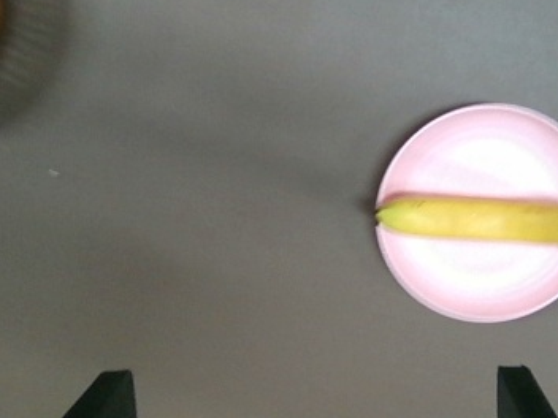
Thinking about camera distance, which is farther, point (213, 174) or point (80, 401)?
point (213, 174)

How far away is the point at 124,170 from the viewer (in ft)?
1.98

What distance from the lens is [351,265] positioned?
1.928 feet

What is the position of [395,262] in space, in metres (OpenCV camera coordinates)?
(0.109, 0.049, 0.567)

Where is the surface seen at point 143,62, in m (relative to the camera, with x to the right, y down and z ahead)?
(-0.123, -0.135, 0.573)

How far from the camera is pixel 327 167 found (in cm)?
56.8

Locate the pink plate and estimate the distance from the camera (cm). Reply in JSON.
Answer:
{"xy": [489, 287], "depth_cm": 56.2}

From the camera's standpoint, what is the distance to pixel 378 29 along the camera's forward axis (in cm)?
52.8

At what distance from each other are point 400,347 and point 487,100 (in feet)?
0.83

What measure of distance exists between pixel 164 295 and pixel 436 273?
26.6 cm

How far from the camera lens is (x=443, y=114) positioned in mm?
537

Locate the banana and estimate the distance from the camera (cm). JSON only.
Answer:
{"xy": [489, 222], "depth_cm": 51.8}

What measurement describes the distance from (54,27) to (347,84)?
0.904ft

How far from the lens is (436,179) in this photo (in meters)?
0.55

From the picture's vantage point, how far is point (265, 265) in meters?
0.60

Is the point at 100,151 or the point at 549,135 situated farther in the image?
the point at 100,151

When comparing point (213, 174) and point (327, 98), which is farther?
point (213, 174)

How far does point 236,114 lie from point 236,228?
0.11m

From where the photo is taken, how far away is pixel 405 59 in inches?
20.88
